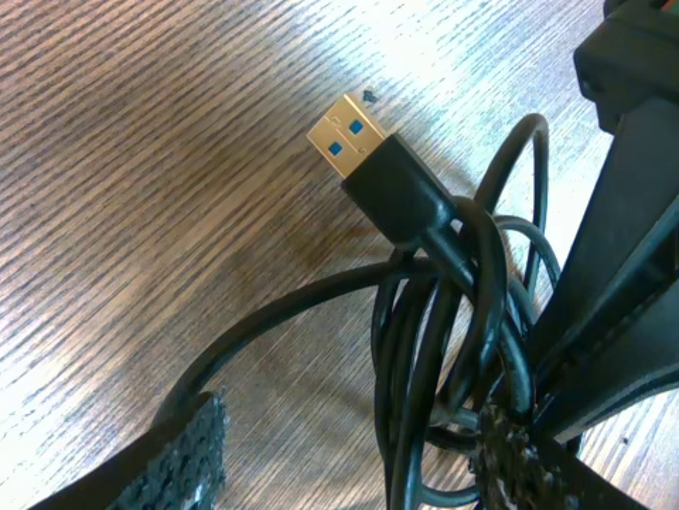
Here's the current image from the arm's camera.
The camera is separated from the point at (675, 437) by 0.29m.
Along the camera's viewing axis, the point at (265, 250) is 0.15m out.
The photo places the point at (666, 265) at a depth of 0.08m.
